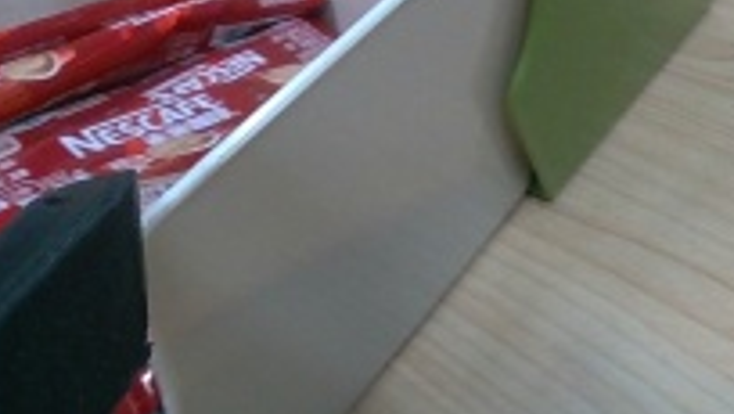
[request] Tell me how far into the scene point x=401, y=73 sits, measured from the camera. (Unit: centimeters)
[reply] The depth is 13.5 centimeters.
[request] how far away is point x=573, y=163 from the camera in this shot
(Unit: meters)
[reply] Approximately 0.240 meters.
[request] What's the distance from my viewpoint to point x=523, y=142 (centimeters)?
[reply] It's 19.9 centimeters away.
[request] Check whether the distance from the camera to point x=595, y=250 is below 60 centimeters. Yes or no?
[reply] yes
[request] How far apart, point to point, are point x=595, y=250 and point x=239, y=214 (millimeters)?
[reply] Looks like 149 millimeters.
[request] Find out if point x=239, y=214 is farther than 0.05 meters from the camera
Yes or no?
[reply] yes
